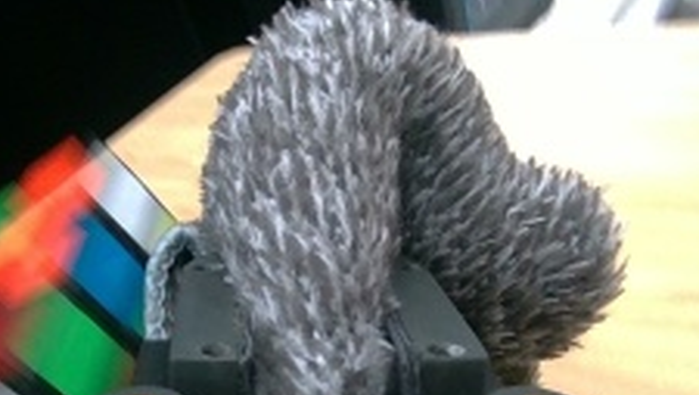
<question>What's nearer the camera in this picture, the cloth seen at (349,297) or the surface at (156,51)?</question>
<answer>The cloth seen at (349,297).</answer>
<question>Which object, the surface at (526,259) or the surface at (445,306), has more distance to the camera?</question>
<answer>The surface at (526,259).</answer>
<question>Depth estimate for the surface at (23,10), please. (in centimetres) Roughly is fine. Say it as you would aloud.</question>
<answer>One hundred eleven centimetres.</answer>
<question>The surface at (274,178) and the surface at (20,147): which is further from the camera?</question>
<answer>The surface at (20,147).</answer>
<question>What's the depth of the surface at (312,325) in this frame? (in centimetres) Roughly is fine. Say it as you would aloud.</question>
<answer>Eight centimetres.</answer>
